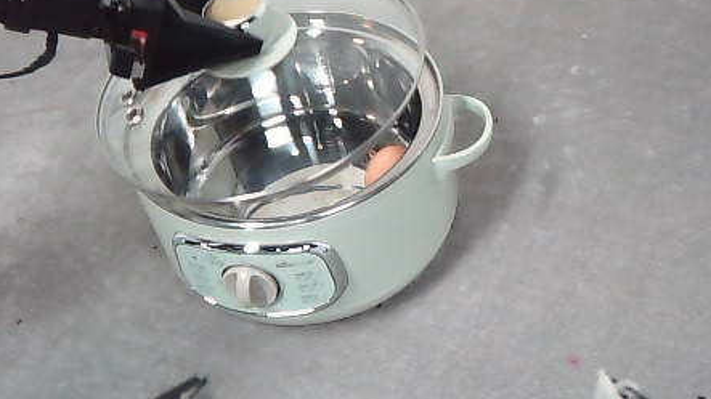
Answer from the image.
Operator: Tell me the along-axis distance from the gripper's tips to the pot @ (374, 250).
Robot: Around 35.7 cm
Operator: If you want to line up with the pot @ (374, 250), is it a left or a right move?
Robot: Left
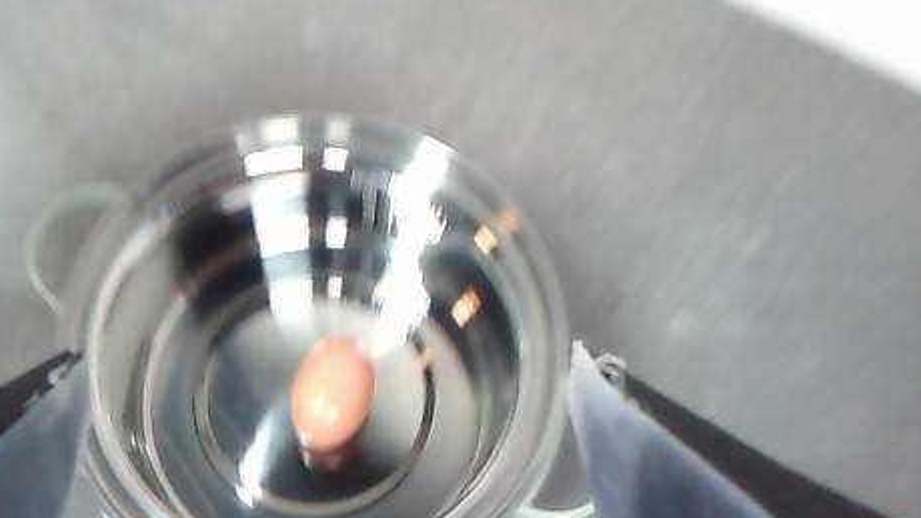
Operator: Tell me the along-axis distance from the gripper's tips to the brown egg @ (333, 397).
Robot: Around 28.6 cm
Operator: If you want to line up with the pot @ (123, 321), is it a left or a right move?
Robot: Left
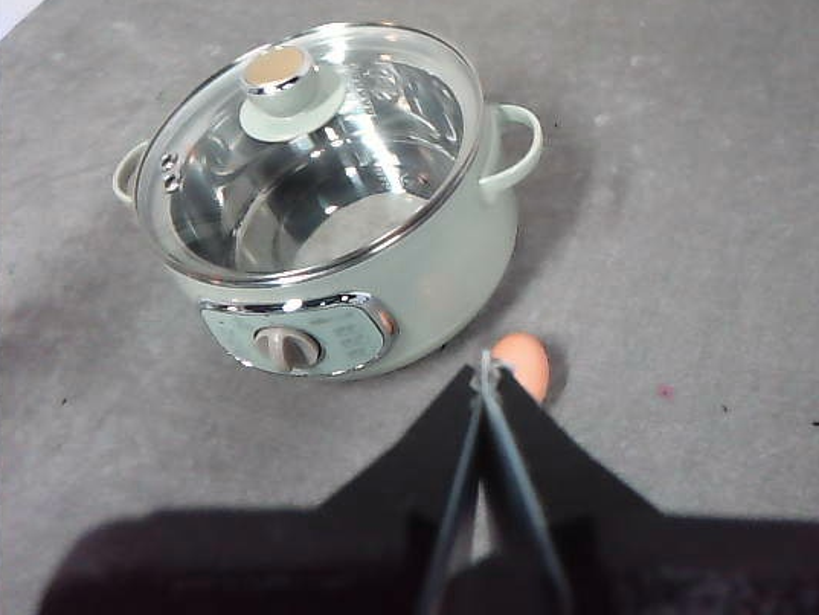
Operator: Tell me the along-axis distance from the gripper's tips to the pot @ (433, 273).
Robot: Around 27.3 cm
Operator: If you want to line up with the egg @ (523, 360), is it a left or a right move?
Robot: Right
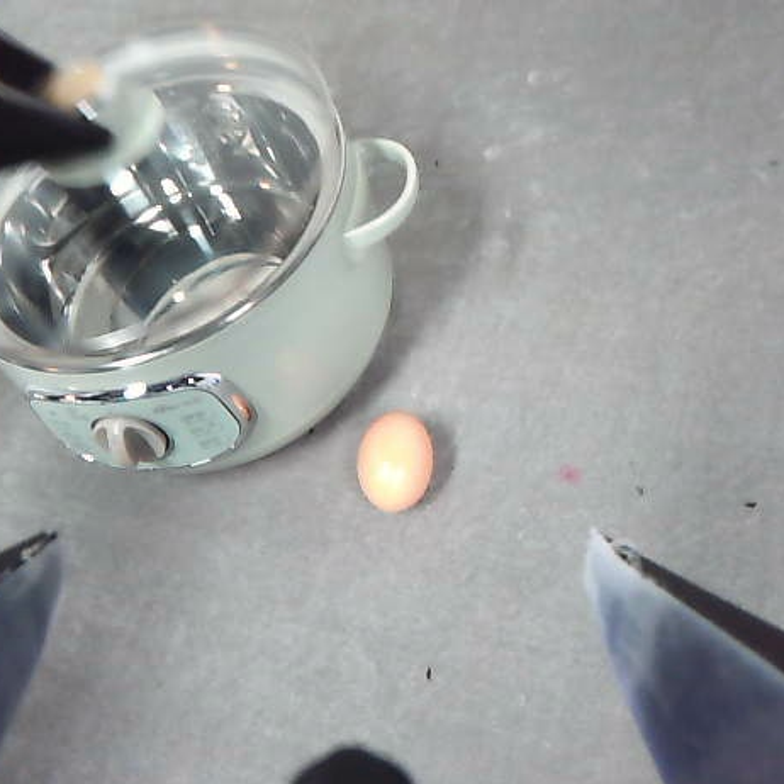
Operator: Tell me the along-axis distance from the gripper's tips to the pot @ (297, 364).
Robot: Around 27.6 cm
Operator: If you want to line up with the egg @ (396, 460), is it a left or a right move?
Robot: Right
